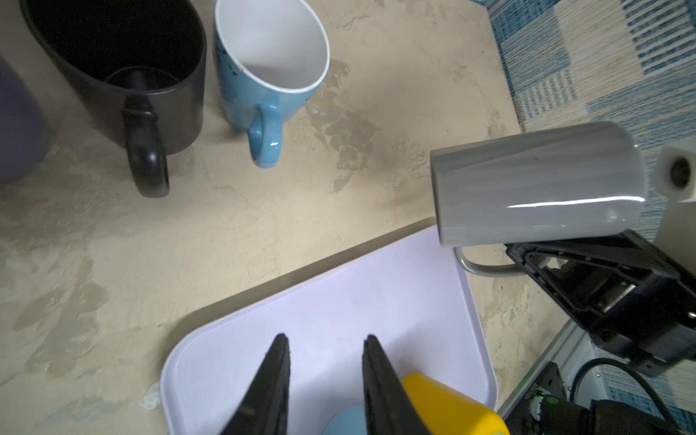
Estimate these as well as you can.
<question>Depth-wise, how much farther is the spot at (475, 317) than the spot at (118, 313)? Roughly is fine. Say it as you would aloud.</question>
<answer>Eight inches.</answer>
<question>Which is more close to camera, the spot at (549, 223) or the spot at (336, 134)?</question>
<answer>The spot at (549, 223).</answer>
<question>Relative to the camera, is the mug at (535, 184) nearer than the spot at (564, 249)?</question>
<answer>Yes.</answer>
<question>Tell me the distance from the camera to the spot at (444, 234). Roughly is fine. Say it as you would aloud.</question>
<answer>Eight inches.</answer>
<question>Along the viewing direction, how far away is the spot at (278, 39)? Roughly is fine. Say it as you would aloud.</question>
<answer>Eight inches.</answer>
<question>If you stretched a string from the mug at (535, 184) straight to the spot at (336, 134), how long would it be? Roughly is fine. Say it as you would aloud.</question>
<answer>Eight inches.</answer>
